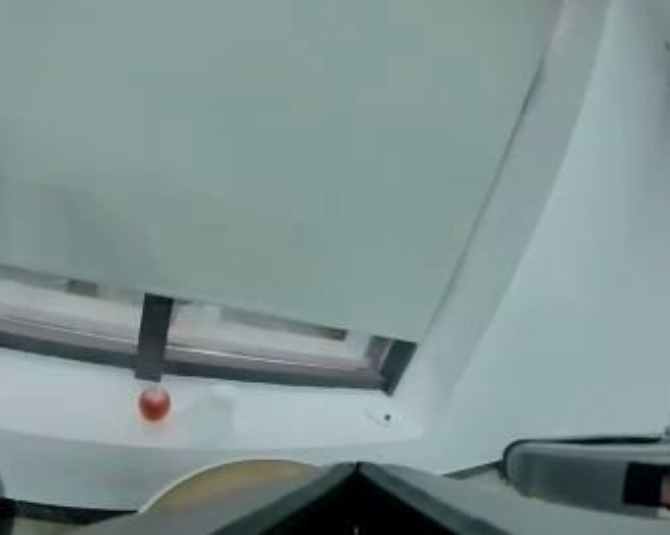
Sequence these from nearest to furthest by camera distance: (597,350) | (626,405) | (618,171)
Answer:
1. (618,171)
2. (626,405)
3. (597,350)

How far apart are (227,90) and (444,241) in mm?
749

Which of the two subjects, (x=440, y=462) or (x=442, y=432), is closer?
(x=442, y=432)

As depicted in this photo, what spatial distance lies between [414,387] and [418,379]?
3.7 cm

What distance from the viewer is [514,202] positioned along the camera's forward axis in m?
0.933

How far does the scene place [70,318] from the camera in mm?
794

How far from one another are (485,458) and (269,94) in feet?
5.675

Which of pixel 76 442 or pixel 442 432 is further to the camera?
pixel 442 432

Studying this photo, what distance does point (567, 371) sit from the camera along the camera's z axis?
4.251ft

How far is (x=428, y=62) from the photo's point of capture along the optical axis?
774 millimetres

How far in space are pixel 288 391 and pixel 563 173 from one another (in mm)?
1156

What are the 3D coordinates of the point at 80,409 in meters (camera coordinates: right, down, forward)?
(-0.614, 0.315, 0.568)

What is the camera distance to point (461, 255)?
103.1 centimetres

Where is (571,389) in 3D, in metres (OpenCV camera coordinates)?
(1.314, 0.642, 1.343)

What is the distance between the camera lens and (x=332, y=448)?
0.791m

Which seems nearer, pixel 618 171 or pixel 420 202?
pixel 420 202

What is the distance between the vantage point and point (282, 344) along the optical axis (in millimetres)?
1162

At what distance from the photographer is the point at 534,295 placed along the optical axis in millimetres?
955

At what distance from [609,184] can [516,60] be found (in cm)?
61.3

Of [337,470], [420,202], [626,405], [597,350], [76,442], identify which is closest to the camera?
[337,470]

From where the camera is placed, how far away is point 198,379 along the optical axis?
86.8 centimetres

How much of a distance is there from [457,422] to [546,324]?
533 millimetres

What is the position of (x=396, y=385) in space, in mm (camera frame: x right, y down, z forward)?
(245, 472, 1154)
